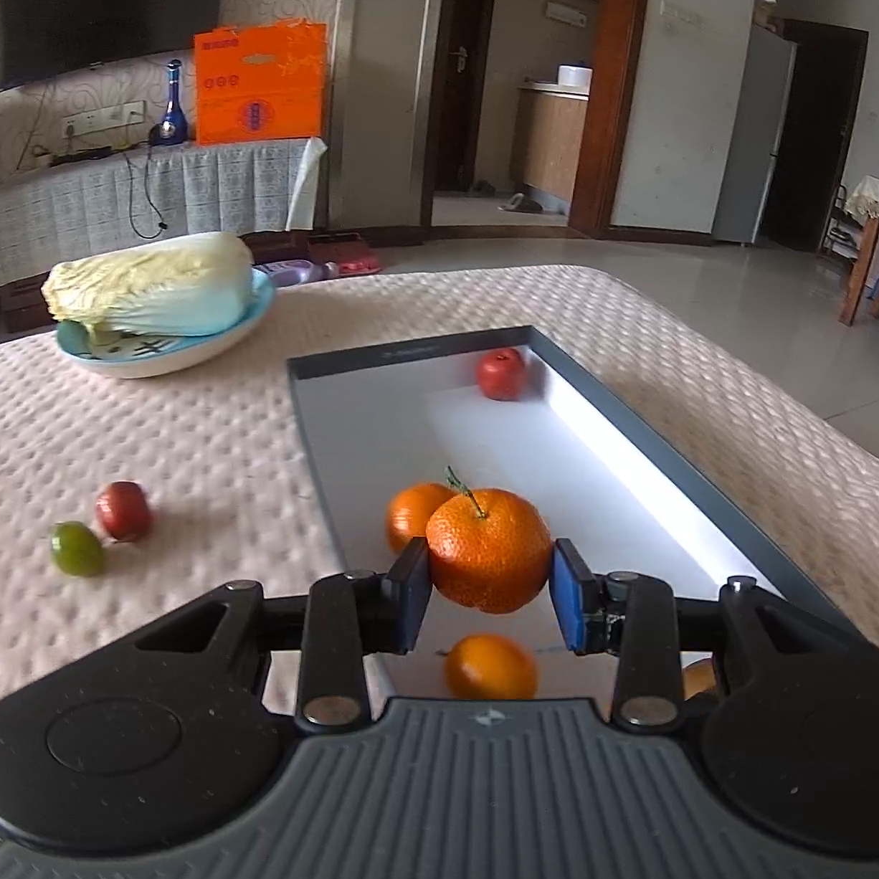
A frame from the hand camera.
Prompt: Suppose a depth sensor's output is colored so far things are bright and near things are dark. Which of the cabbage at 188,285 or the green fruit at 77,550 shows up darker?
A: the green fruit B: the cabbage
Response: A: the green fruit

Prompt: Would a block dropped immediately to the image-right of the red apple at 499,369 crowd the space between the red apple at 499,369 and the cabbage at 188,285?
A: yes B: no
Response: B: no

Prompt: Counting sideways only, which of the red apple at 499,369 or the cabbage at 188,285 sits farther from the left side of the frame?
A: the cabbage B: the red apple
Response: B: the red apple

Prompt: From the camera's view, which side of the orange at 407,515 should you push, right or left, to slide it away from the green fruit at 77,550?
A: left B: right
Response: A: left

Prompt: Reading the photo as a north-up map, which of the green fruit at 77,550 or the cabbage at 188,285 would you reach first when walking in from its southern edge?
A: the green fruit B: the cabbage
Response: A: the green fruit

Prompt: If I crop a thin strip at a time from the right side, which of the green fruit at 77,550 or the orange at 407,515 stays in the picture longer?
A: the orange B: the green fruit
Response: B: the green fruit

